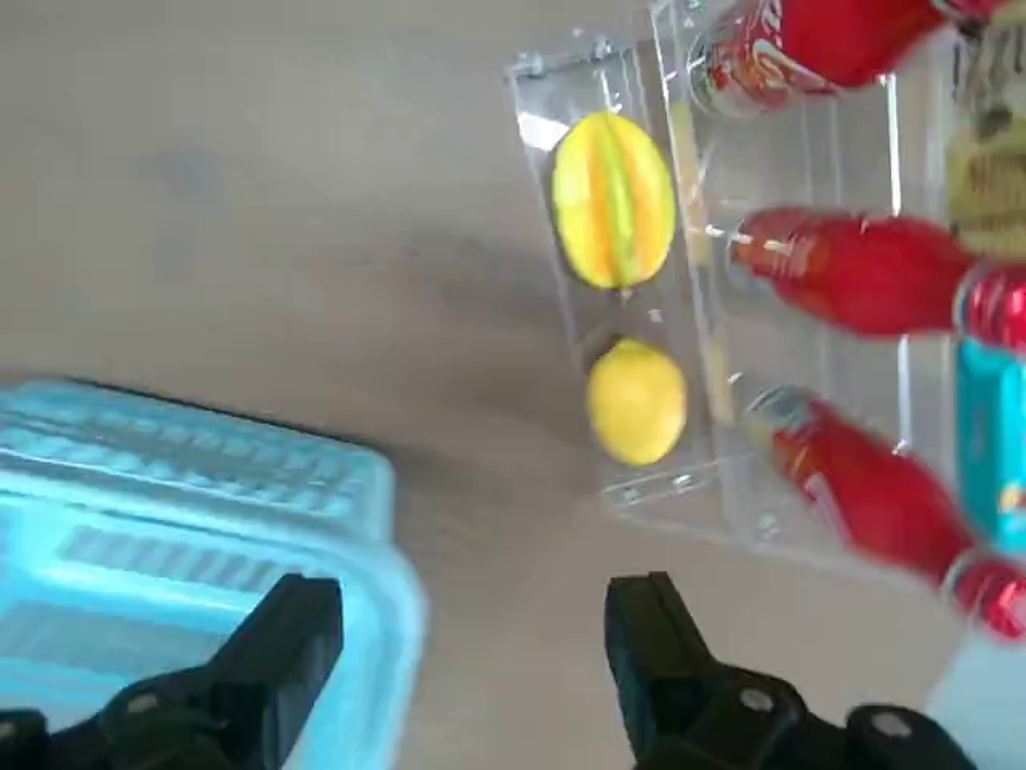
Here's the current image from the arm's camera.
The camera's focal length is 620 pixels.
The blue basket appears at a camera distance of 269 mm.
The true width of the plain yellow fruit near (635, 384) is 64 mm.
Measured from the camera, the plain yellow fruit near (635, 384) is 399 mm away.
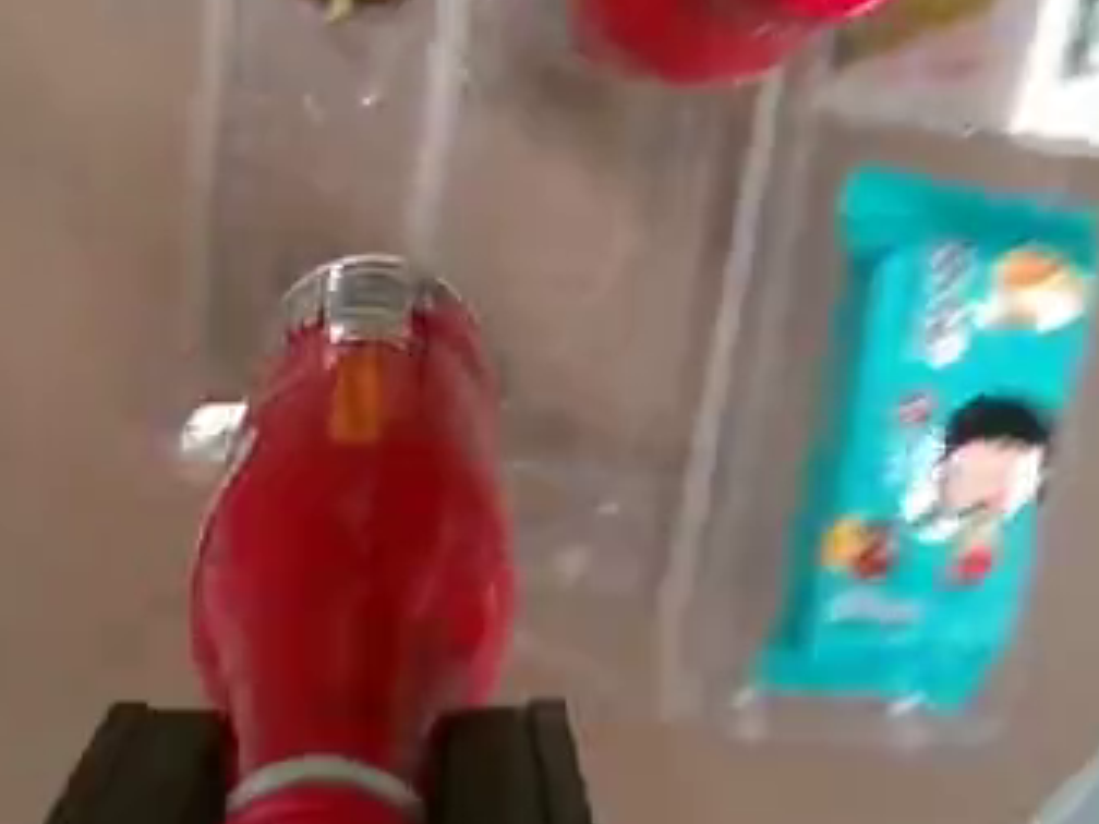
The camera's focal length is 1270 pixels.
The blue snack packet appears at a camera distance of 264 mm.
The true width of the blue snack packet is 49 mm.
